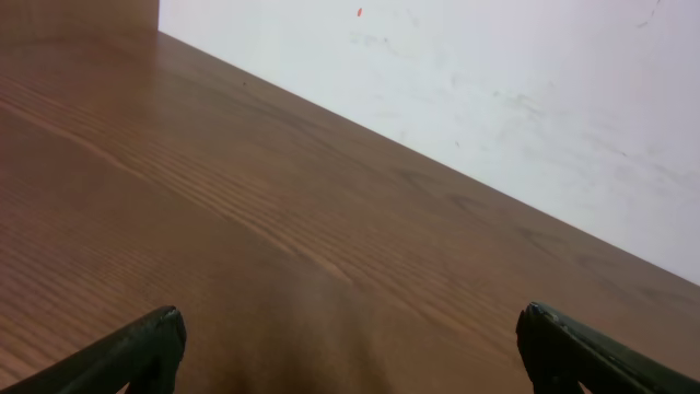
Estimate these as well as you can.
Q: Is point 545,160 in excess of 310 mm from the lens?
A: yes
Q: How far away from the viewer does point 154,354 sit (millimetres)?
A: It's roughly 83 mm from the lens.
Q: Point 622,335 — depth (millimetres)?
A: It's about 415 mm away.
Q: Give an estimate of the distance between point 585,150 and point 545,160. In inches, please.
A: Somewhere around 2.3 in.
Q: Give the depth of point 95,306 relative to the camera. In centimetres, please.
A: It's 23.6 cm away.
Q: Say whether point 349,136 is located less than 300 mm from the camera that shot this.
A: no
